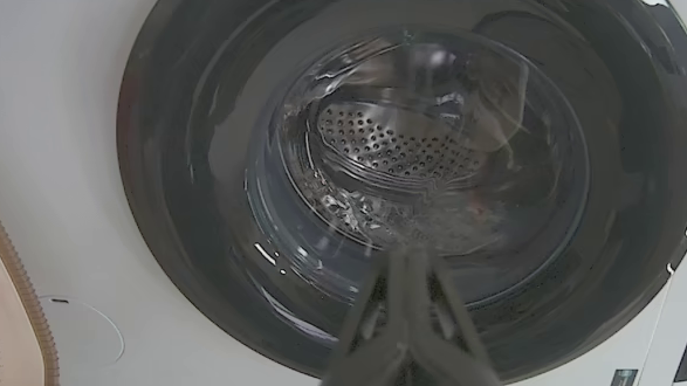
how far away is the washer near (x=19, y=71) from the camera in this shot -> 54.0 cm
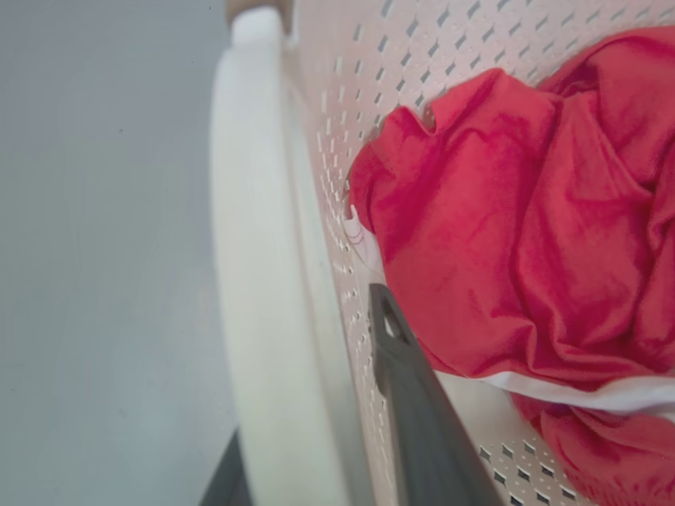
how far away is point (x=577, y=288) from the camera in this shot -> 15.9 cm
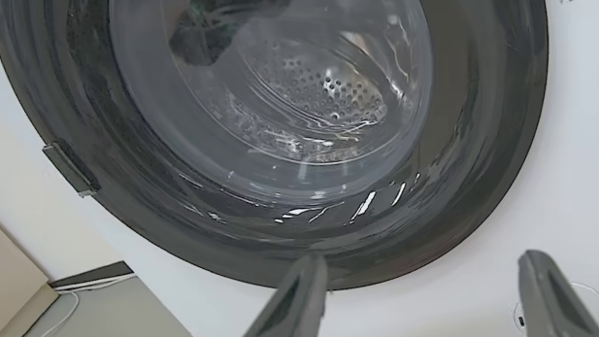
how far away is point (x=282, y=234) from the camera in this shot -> 56.5 cm
